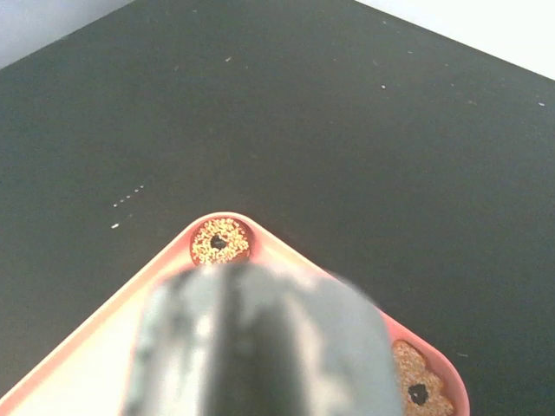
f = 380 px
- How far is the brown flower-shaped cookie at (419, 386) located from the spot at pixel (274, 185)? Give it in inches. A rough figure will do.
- Approx. 7 inches.
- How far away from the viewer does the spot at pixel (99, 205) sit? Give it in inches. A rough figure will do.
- Approx. 12 inches.
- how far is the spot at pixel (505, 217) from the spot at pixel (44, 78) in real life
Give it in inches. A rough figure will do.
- Approx. 19 inches.
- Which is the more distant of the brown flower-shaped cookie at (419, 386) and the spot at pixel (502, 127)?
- The spot at pixel (502, 127).
